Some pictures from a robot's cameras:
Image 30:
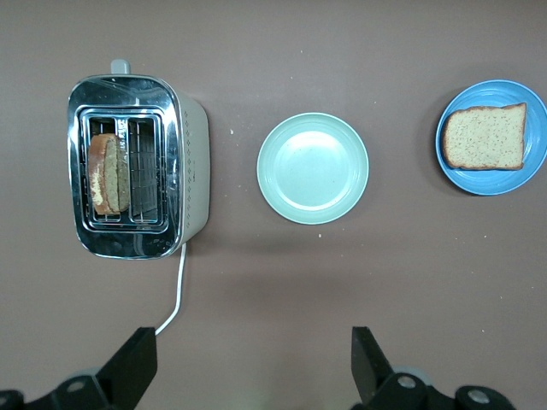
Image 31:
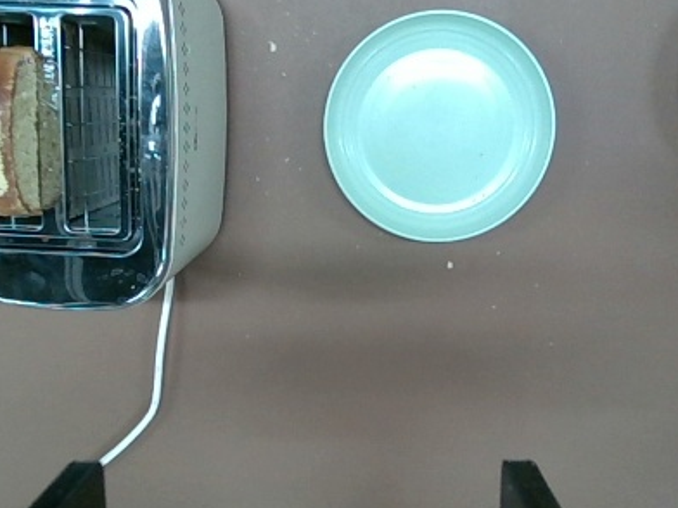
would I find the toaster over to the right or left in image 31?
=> left
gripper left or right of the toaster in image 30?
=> right
